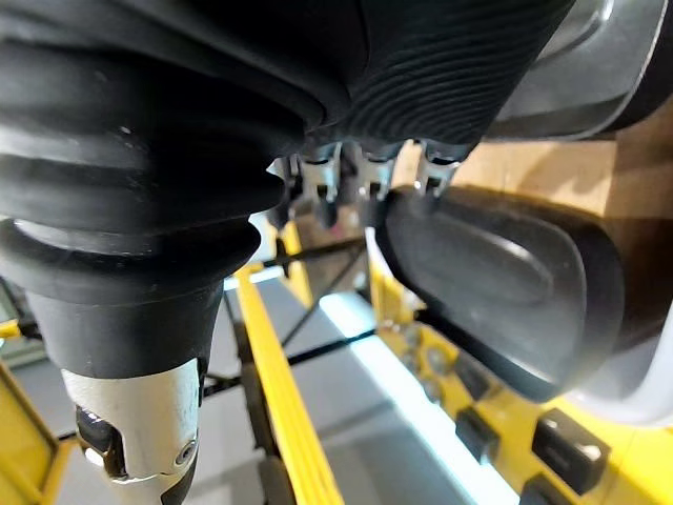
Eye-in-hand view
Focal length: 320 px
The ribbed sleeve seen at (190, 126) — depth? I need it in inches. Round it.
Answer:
2
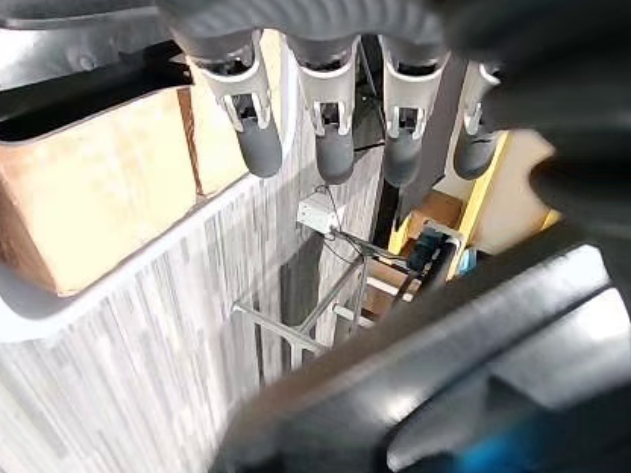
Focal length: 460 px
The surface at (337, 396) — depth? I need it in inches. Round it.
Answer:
5
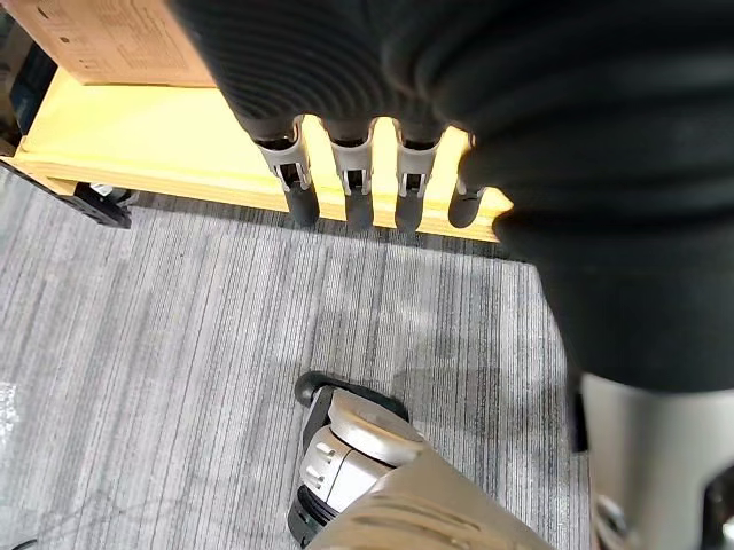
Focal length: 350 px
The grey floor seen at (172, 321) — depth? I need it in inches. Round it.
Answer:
24
